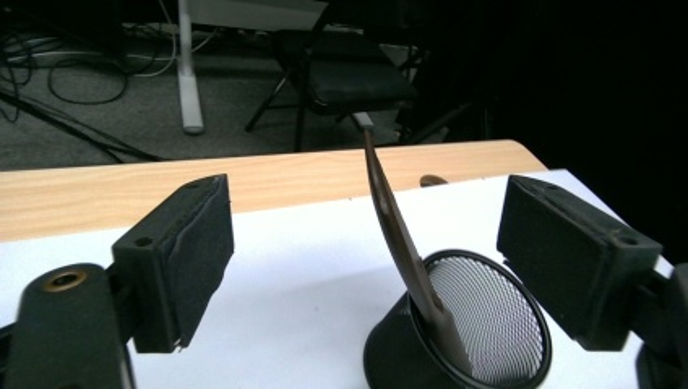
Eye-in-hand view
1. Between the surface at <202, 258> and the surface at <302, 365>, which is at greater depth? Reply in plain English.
Of the surface at <202, 258> and the surface at <302, 365>, the one sitting further away is the surface at <302, 365>.
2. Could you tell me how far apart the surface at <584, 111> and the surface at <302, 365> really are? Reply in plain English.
The distance separating the surface at <584, 111> and the surface at <302, 365> is roughly 51 inches.
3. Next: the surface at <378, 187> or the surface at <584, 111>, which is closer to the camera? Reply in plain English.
Depth-wise, of the surface at <378, 187> and the surface at <584, 111>, the nearer is the surface at <378, 187>.
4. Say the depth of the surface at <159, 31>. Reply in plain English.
Along the camera's viewing axis, the surface at <159, 31> is 64 inches out.
